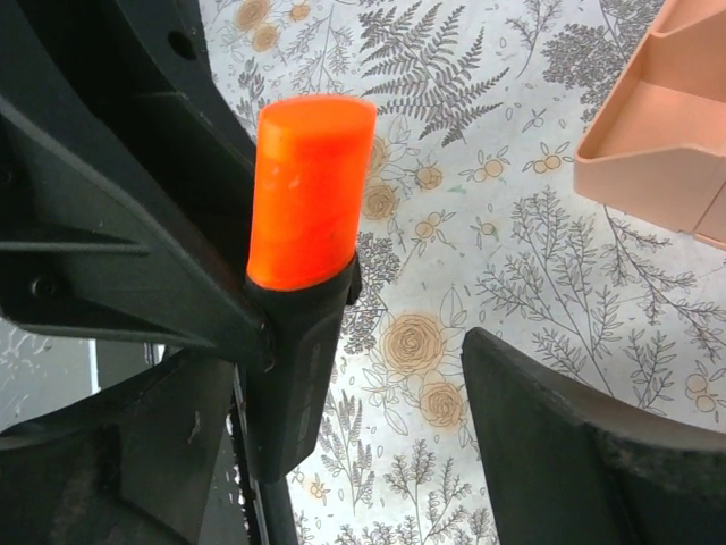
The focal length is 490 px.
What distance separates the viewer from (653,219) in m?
0.278

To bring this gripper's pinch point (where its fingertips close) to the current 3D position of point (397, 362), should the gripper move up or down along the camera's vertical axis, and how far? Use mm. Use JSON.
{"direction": "down", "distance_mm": 38}

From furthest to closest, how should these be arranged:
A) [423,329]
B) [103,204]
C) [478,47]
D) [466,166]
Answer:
[478,47] > [466,166] > [423,329] > [103,204]

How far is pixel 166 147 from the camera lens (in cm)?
12.1

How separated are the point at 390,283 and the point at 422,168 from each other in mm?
85

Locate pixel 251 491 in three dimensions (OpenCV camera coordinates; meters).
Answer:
(-0.076, 0.148, 0.327)

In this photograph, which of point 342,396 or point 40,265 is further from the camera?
point 342,396

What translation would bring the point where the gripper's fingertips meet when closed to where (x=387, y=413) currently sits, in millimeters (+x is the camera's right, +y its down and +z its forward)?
(20, 69, 159)

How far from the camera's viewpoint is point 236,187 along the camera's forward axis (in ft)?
0.394

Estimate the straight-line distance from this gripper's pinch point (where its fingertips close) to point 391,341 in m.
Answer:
0.175

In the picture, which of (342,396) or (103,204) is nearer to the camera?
(103,204)

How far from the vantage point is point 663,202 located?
25.7cm

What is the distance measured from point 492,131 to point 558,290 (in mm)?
119

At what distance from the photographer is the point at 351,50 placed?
0.406 metres

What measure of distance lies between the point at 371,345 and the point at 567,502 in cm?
24.8

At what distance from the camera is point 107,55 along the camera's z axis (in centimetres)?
11.7

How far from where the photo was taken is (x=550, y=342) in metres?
0.285

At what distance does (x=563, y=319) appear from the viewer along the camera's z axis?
0.286 metres

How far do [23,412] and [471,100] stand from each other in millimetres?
458

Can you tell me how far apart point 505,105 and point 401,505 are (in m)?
0.269

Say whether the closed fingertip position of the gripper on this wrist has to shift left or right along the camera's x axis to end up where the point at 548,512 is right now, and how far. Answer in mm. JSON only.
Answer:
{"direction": "right", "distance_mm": 37}

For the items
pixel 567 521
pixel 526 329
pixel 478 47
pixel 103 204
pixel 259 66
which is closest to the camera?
pixel 567 521

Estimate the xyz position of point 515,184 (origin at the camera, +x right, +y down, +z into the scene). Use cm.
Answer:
(9.9, -5.7, 32.0)

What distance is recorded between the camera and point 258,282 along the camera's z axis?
3.87 inches

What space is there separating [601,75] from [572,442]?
31.2 cm

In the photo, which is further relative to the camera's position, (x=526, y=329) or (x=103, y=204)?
(x=526, y=329)

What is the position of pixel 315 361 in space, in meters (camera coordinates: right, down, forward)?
(-0.011, 0.021, 0.115)
